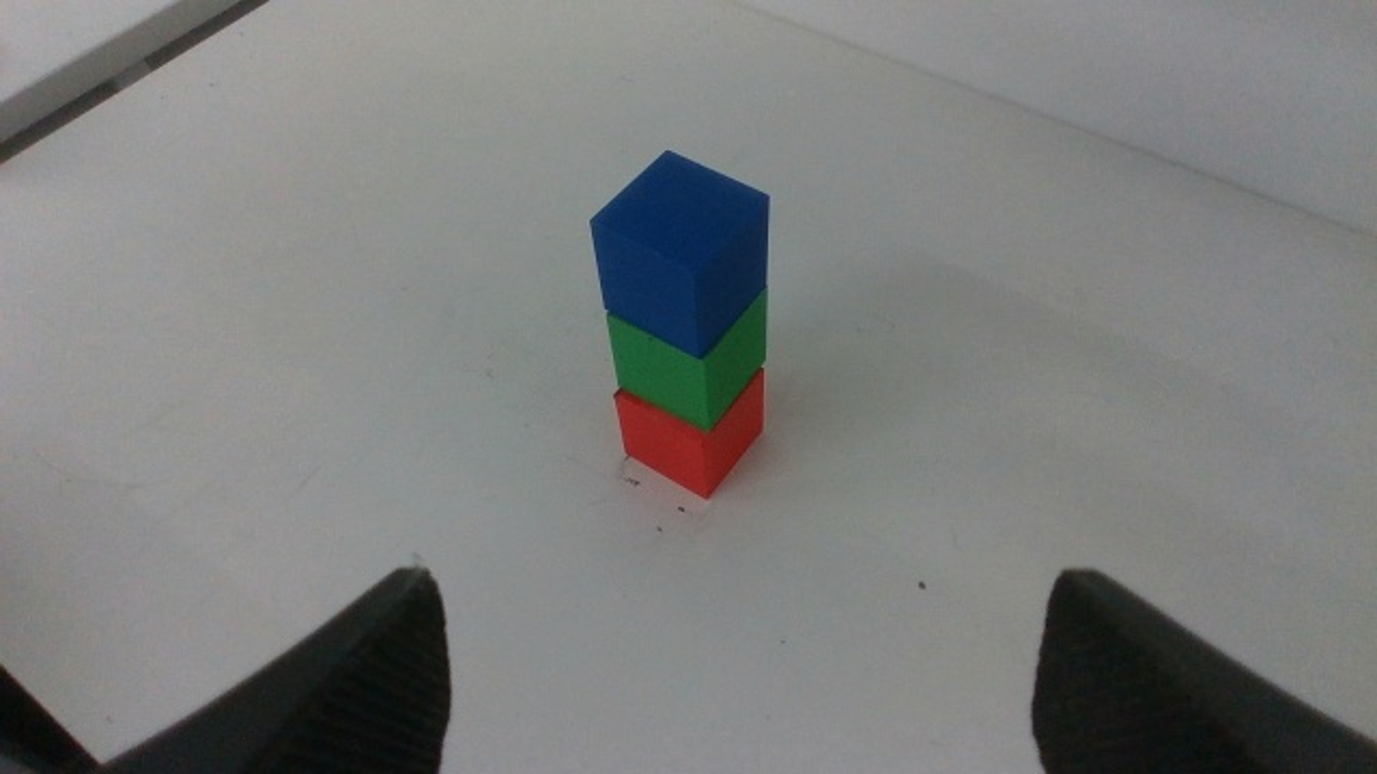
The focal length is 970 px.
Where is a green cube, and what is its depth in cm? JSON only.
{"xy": [691, 385], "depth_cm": 40.7}
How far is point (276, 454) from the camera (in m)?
0.49
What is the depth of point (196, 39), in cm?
73.6
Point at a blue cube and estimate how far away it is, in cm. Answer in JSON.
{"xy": [680, 228], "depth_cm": 36.2}
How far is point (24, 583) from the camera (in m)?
0.46
